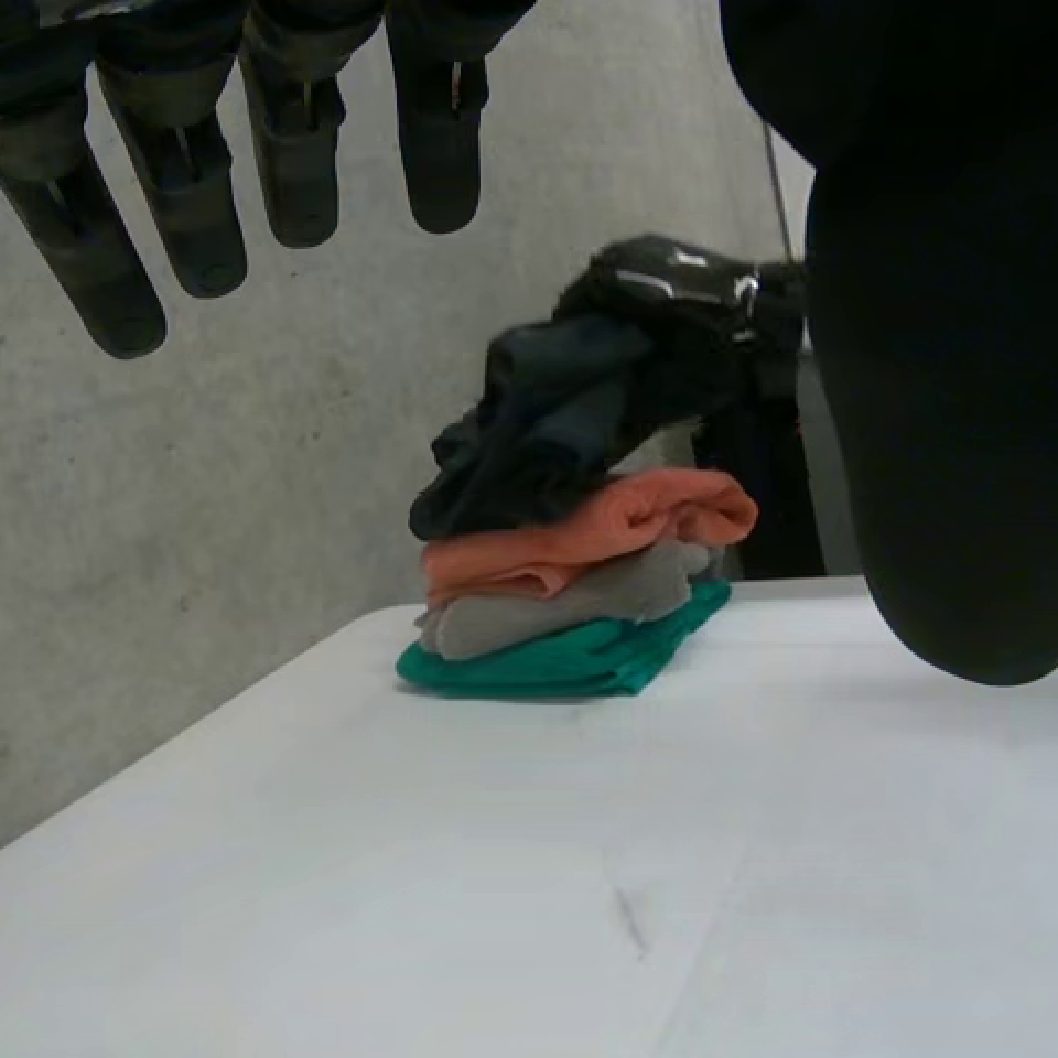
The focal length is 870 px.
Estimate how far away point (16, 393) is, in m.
0.69
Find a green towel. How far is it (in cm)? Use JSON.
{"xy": [598, 660], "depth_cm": 59.1}
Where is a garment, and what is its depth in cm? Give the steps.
Pixel: (671, 501)
Edges: (431, 582), (742, 491)
Apparent size = sqrt((742 - 431)^2 + (582 - 491)^2) = 324 px
Actual size ≈ 24.9 cm
Distance from the camera = focal length * actual size / apparent size = 870 * 24.9 / 324 = 66.9 cm
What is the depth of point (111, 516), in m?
0.75
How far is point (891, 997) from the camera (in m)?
0.31
